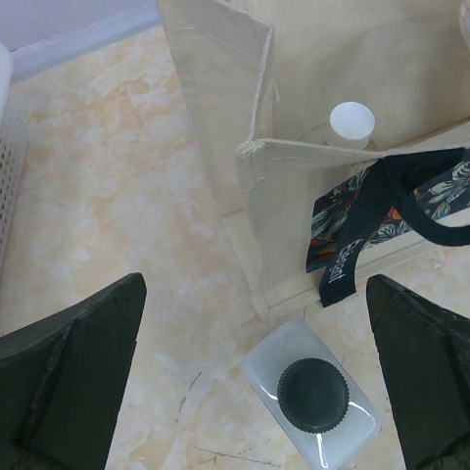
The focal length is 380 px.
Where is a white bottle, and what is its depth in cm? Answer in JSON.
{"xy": [312, 397], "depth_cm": 18.6}
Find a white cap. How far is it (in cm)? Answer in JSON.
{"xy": [352, 122], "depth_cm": 25.0}
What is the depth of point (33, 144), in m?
0.443
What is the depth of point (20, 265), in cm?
39.5
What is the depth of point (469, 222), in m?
0.400
